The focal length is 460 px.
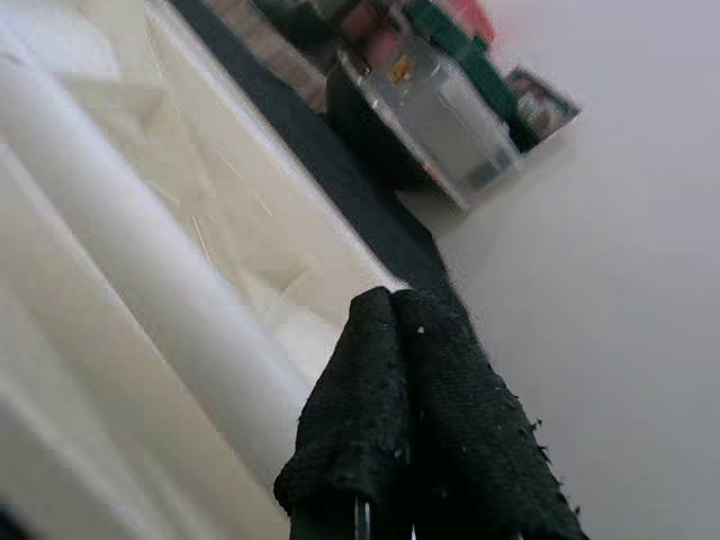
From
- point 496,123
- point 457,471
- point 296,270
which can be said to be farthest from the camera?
point 496,123

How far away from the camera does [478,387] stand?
6.4 cm

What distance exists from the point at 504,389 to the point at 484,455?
0.013 metres

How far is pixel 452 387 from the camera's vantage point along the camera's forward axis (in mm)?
63

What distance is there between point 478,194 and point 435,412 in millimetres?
858

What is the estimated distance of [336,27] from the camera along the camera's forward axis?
0.998 metres

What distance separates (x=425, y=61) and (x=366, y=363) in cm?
83.9

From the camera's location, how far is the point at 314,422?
6.1 centimetres

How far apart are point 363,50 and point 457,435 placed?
3.693 ft

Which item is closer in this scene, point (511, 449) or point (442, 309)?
point (511, 449)

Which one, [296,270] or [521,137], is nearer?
[296,270]

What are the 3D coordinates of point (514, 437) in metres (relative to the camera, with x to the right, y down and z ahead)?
(0.019, 0.021, 0.058)

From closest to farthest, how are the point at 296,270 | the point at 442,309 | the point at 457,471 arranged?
1. the point at 457,471
2. the point at 442,309
3. the point at 296,270

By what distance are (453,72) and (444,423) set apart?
787 millimetres

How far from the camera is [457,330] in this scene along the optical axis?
76mm

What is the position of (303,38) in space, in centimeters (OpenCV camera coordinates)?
(-13.1, -50.3, 98.1)

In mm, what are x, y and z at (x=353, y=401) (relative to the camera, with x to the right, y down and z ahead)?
(-1, 17, 61)

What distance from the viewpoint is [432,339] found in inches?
2.85

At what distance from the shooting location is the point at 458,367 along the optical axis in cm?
6.7

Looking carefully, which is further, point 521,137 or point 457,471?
point 521,137

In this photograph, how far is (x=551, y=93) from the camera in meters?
0.858

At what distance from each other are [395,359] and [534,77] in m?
0.997

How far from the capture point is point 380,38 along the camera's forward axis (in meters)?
1.019
